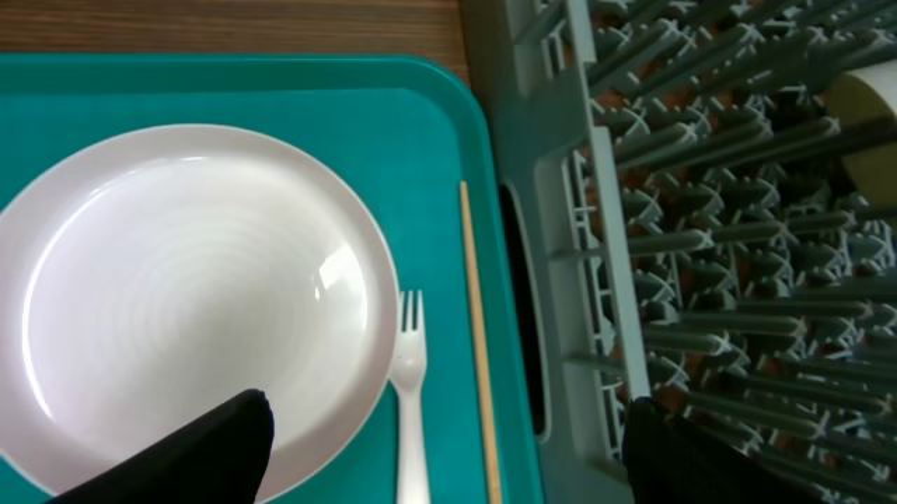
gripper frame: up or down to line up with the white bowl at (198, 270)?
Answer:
Down.
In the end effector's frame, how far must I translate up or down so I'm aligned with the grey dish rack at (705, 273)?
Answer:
74 mm down.
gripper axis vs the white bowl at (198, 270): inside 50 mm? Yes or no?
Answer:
No.
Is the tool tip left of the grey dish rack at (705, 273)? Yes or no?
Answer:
Yes.
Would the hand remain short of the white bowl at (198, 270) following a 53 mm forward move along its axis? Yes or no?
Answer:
Yes.
